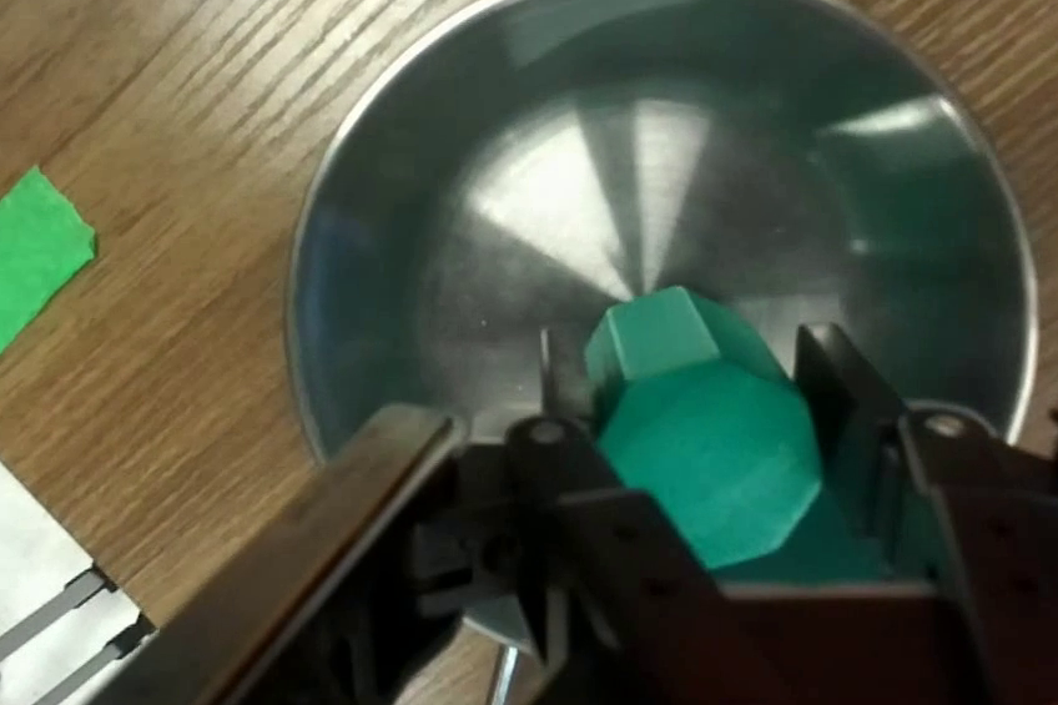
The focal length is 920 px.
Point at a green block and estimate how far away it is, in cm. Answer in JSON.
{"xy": [715, 469], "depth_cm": 14.8}
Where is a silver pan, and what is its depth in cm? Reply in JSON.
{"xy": [414, 250], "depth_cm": 19.8}
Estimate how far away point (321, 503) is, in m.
0.110
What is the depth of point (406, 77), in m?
0.175
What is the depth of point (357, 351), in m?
0.196
